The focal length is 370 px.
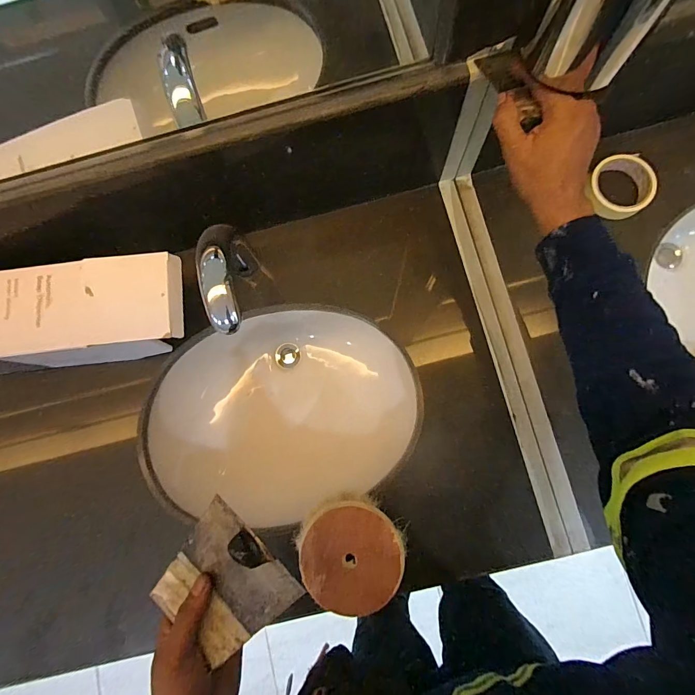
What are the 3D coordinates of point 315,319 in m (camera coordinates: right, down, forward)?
(-0.068, -0.061, 0.802)

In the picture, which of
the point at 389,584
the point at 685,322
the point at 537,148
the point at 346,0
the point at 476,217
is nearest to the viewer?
the point at 537,148

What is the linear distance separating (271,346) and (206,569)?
0.531m

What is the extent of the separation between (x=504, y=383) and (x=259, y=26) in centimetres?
86.4

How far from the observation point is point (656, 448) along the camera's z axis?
11.91 inches

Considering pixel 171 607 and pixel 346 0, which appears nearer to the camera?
pixel 171 607

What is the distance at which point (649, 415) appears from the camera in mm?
324

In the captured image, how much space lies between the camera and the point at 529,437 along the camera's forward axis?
544 millimetres

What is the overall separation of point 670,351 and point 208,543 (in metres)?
0.442

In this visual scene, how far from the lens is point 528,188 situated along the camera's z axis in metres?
0.387

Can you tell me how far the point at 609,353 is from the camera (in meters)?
0.352

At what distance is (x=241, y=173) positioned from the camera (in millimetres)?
594

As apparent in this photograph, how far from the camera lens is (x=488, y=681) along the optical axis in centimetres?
34.3

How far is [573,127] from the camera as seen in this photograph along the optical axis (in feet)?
1.159

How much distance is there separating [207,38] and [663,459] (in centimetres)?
103.8

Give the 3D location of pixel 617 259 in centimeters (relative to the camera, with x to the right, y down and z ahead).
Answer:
(26.2, -8.6, 36.2)

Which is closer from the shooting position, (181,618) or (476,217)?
(181,618)

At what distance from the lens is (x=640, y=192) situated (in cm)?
58.3

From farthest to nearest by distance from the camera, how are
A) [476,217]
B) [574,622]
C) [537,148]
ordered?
[574,622] > [476,217] > [537,148]

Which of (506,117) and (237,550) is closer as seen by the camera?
(237,550)

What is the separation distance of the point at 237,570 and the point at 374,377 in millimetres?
489

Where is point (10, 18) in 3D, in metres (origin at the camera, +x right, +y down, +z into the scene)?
(-0.733, -0.716, 0.811)

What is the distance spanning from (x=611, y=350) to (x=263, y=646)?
1438 mm
